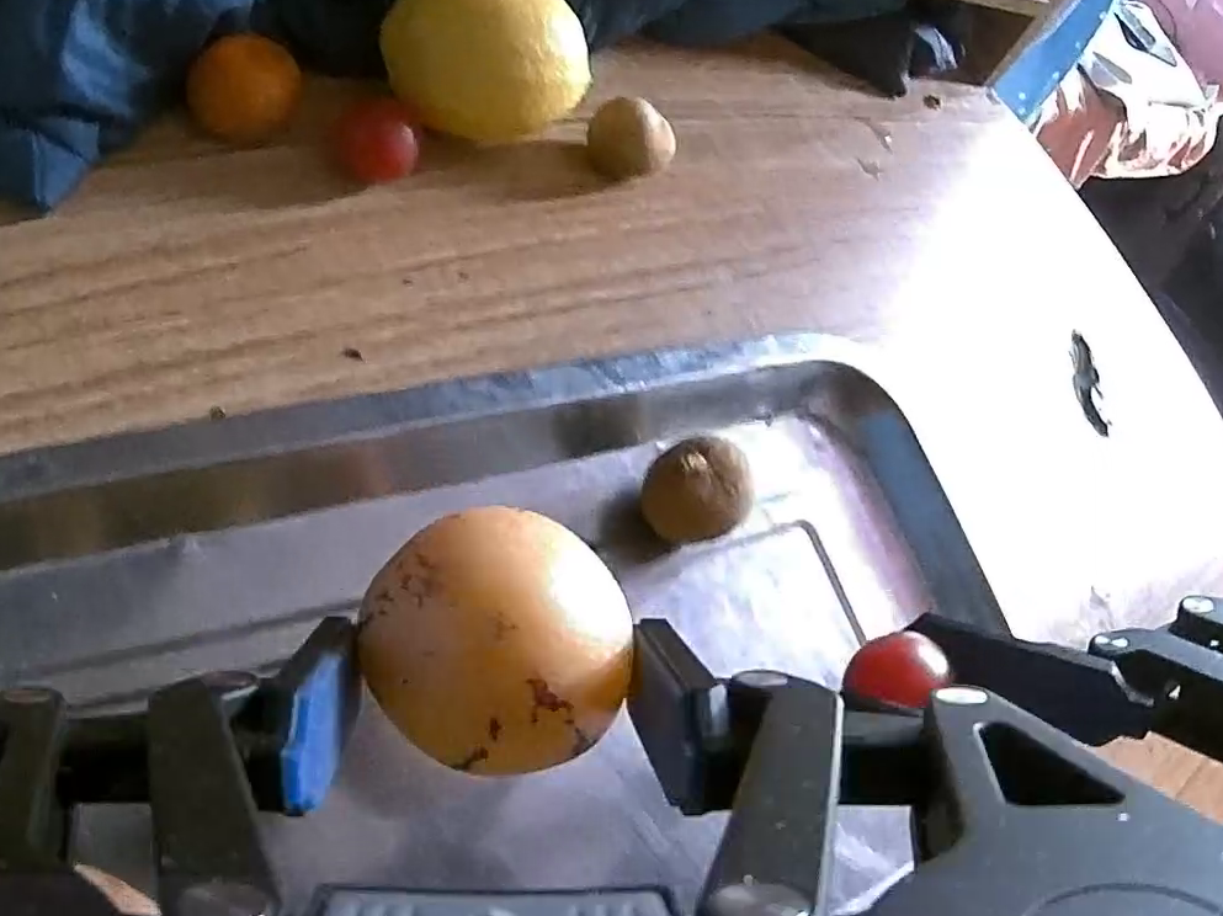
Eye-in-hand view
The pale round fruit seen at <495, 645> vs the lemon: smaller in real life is the pale round fruit.
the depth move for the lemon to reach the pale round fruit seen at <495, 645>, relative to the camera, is closer
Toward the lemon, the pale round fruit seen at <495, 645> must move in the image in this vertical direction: up.
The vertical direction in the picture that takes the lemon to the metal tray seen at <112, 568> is down.
